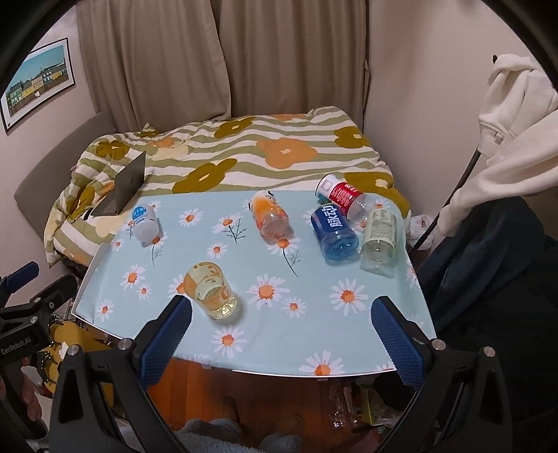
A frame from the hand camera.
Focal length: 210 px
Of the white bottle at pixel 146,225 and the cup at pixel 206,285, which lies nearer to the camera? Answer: That's the cup.
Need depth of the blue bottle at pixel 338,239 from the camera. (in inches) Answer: Somewhere near 13 inches.
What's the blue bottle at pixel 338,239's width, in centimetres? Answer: Maybe 6 centimetres.
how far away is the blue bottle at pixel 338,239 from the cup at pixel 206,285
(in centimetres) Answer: ~22 centimetres
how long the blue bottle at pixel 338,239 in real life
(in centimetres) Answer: Maybe 11 centimetres.
